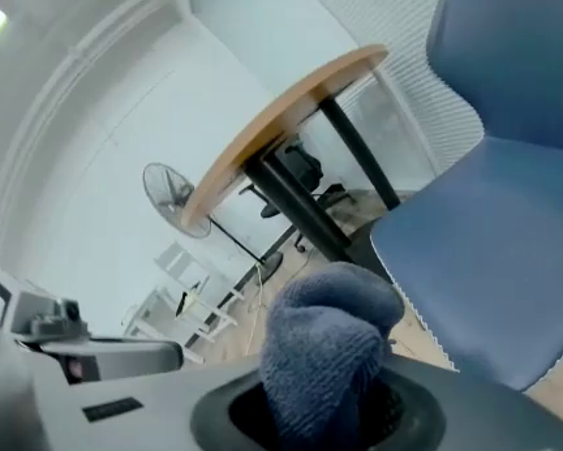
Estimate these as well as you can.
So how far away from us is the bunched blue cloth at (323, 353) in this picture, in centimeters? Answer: 6.1
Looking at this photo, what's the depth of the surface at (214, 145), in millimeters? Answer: 1854
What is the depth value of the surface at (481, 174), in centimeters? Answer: 23.8
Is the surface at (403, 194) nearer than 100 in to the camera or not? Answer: Yes
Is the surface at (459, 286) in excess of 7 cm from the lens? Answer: Yes
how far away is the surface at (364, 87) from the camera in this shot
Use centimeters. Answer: 83.3
